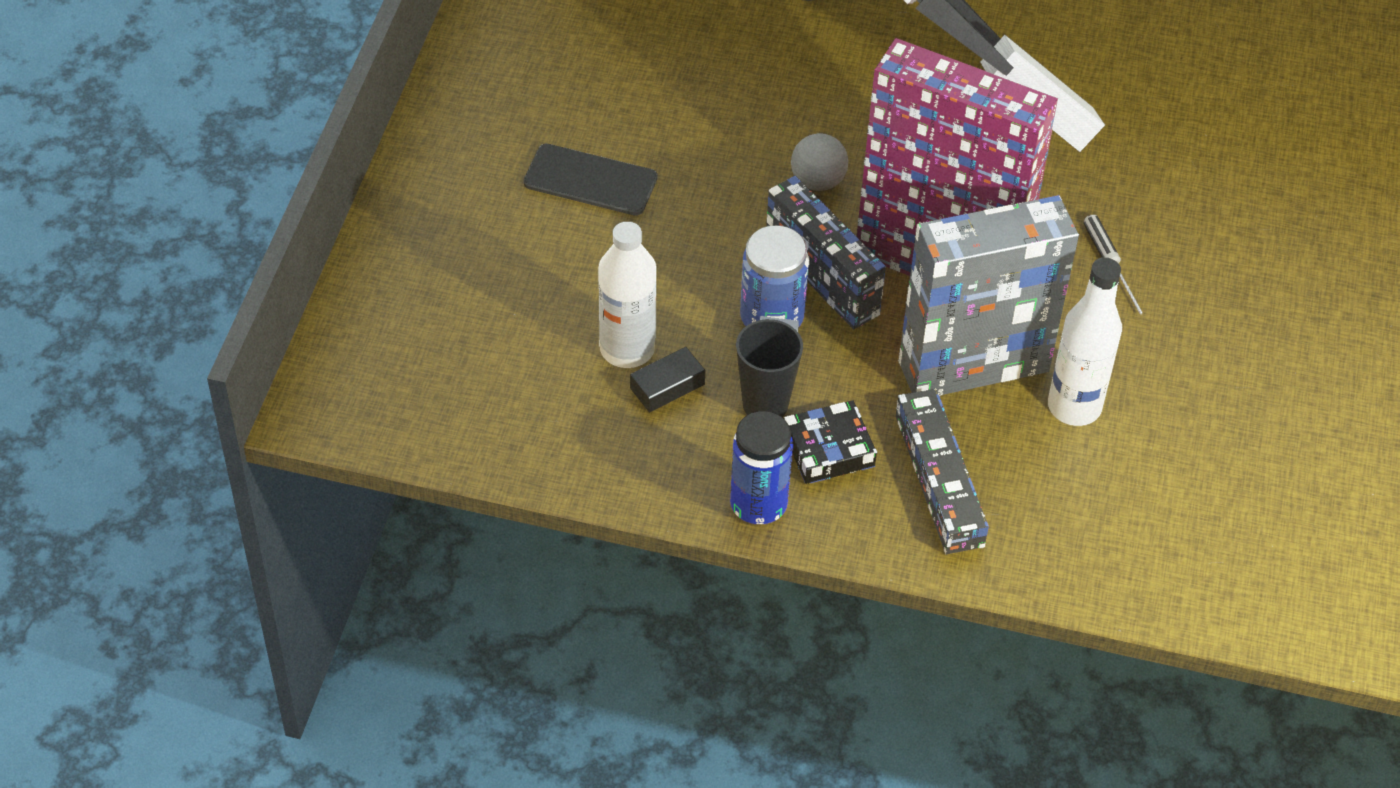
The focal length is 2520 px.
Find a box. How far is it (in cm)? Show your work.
Location: (830, 253)
Endpoints: (768, 193), (879, 308)
Size in the image = √((879 - 768)² + (308 - 193)²) = 160 px
Real size ≈ 18.2 cm
Distance = focal length × real size / size in the image = 2520 × 18.2 / 160 = 286.6 cm
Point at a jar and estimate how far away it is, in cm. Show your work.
Location: (761, 467)
Endpoints: (732, 465), (790, 469)
Size in the image = √((790 - 732)² + (469 - 465)²) = 58 px
Real size ≈ 6.1 cm
Distance = focal length × real size / size in the image = 2520 × 6.1 / 58 = 265.0 cm
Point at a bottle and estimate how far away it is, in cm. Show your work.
Location: (627, 299)
Endpoints: (599, 295), (655, 295)
Size in the image = 655 - 599 = 56 px
Real size ≈ 6.0 cm
Distance = focal length × real size / size in the image = 2520 × 6.0 / 56 = 270.0 cm
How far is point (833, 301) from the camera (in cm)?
283.8
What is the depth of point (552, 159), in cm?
296.6
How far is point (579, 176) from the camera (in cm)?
295.1
